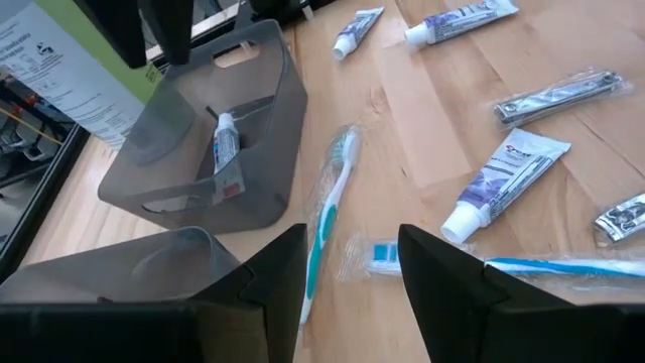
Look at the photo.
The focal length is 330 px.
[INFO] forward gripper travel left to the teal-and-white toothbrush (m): 0.170
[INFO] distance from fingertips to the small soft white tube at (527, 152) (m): 0.167
